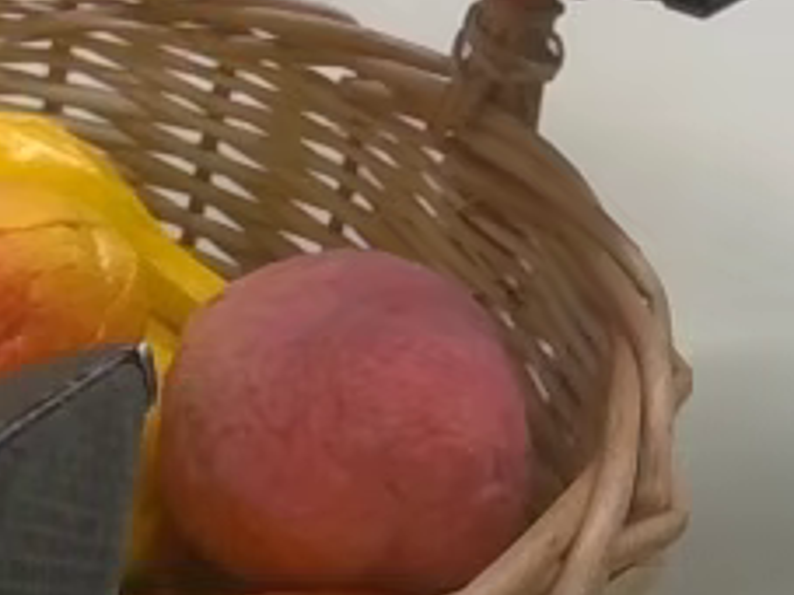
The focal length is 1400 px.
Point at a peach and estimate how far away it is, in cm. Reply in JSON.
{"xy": [348, 421], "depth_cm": 20.1}
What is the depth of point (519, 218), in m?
0.24
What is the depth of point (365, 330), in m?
0.21
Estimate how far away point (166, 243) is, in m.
0.25
